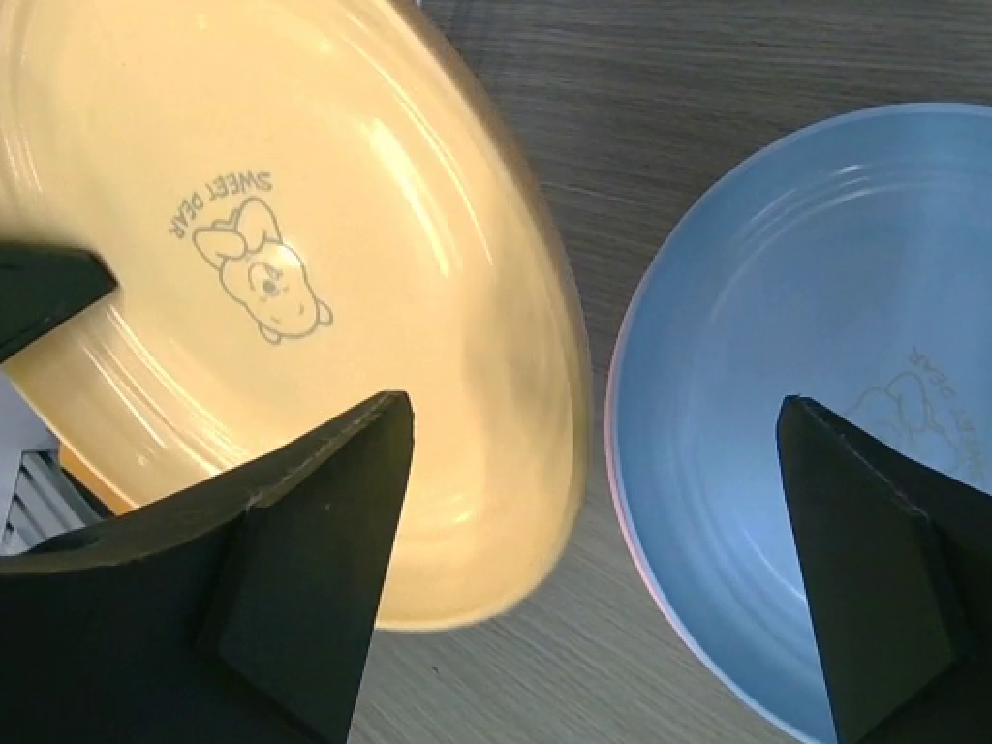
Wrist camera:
1. Someone wants to drag the yellow plate at pixel 221,111 to the light blue plate at pixel 975,279. Do they drag it right or left in the picture?
right
2. Regarding the picture, is the yellow plate at pixel 221,111 down or up from the light blue plate at pixel 975,279?
up
